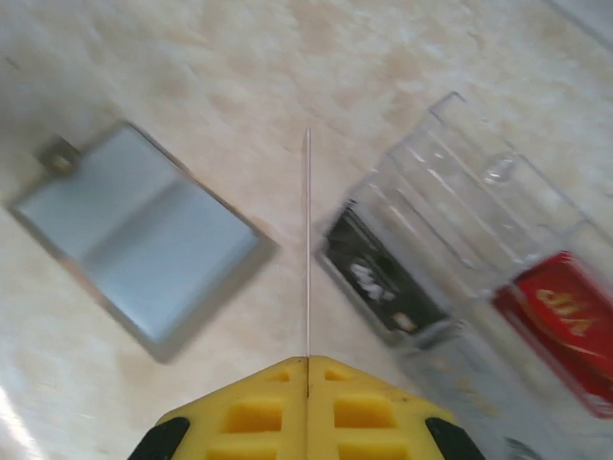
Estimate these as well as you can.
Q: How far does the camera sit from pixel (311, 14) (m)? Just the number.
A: 0.363
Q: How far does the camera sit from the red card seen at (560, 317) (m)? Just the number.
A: 0.196
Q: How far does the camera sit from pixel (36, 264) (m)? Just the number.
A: 0.246
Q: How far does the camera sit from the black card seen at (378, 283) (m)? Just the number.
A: 0.235
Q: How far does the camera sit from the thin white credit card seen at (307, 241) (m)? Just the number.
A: 0.276
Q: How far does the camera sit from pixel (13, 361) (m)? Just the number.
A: 0.224
